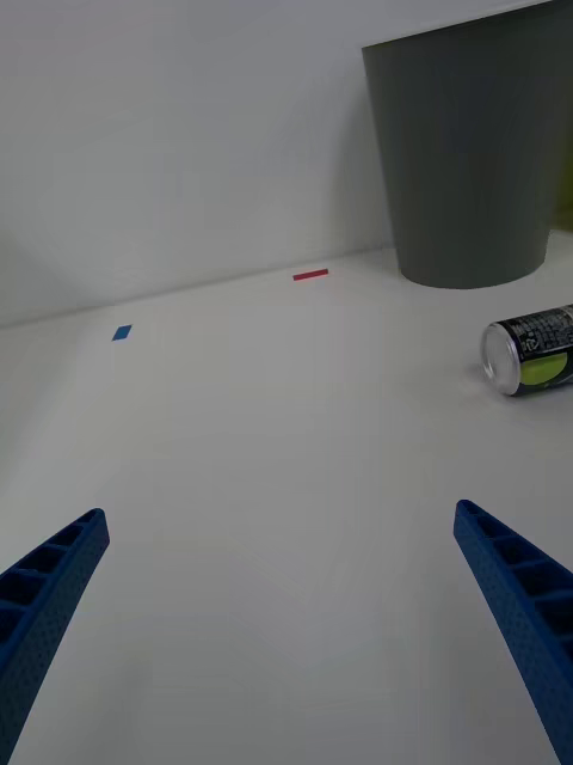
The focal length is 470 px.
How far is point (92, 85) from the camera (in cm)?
52.0
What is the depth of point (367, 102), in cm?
53.8
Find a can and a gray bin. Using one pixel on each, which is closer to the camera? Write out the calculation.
Can: pixel (533, 355), depth ≈ 30.8 cm
Gray bin: pixel (472, 154), depth ≈ 40.6 cm
Compare the depths: 30.8 < 40.6
Closer: can
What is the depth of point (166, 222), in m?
0.605
